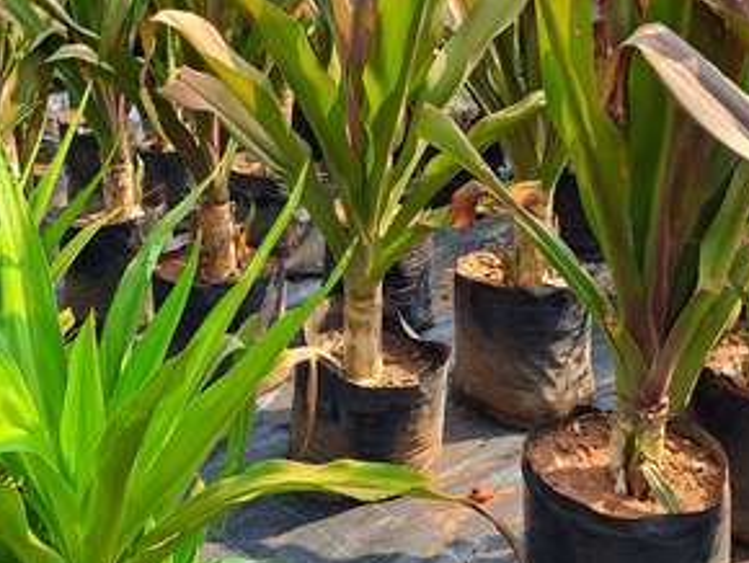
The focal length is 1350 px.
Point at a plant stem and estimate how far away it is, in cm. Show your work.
Pixel: (362, 329)
Edge pixels: (355, 269), (365, 380)
Span in the image = √((365 − 355)² + (380 − 269)²) = 111 px
Physical span ≈ 17.4 cm
Depth = focal length × physical span ÷ span in the image = 1350 × 17.4 ÷ 111 = 211.6 cm
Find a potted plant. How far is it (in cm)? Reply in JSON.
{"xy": [355, 112], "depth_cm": 189.3}
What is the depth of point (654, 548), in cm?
165.9
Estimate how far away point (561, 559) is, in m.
1.720
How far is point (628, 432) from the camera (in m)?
1.718
